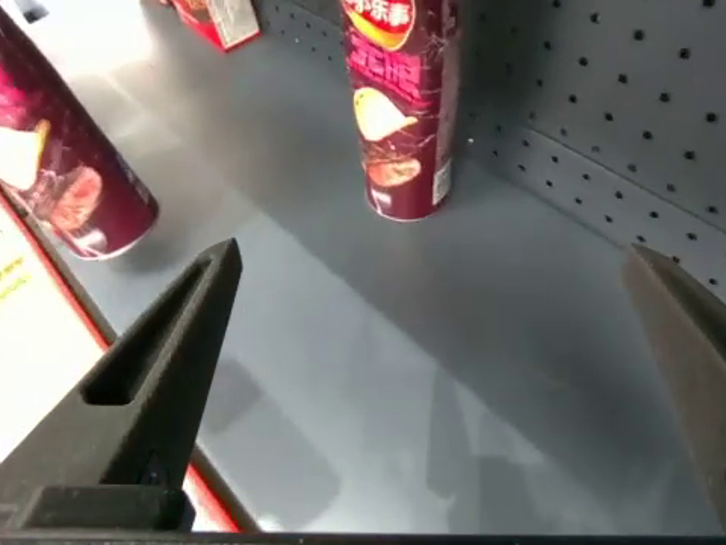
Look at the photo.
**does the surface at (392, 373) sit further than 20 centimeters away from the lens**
Yep.

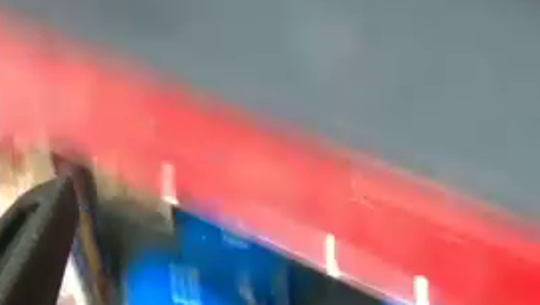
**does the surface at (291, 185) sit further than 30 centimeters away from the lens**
Nope.

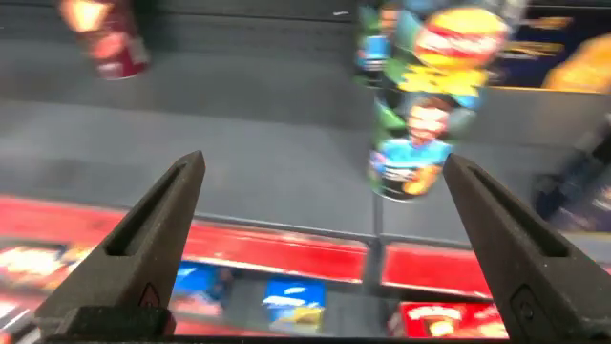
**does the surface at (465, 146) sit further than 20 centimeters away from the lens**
Yep.

